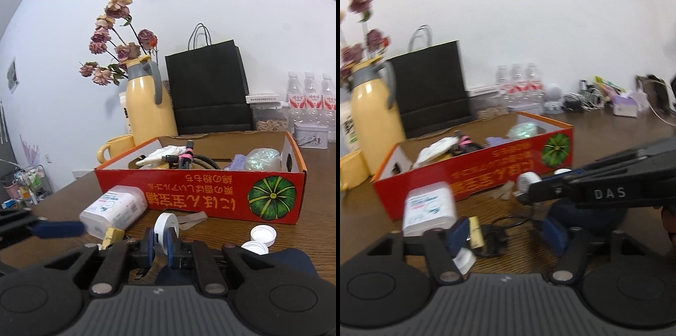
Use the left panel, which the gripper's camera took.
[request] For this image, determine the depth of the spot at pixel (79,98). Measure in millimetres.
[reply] 1006 millimetres
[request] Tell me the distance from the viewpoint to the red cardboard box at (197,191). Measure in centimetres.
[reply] 24.1 centimetres
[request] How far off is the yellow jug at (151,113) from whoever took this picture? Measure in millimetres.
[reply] 528 millimetres
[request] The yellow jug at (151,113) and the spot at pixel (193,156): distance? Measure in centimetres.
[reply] 26.4 centimetres
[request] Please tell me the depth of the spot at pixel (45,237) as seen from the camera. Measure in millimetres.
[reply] 146 millimetres
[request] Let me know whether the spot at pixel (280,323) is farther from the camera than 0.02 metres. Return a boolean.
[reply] True
